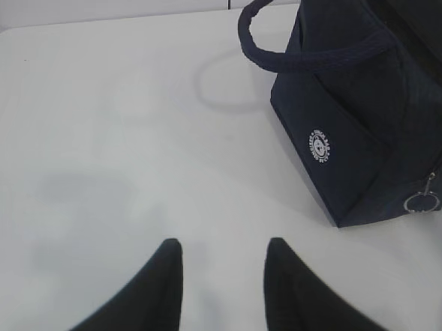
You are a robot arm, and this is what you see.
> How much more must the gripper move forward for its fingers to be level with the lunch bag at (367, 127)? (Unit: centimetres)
21.7 cm.
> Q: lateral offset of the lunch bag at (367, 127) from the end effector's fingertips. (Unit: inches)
Right by 5.1 in.
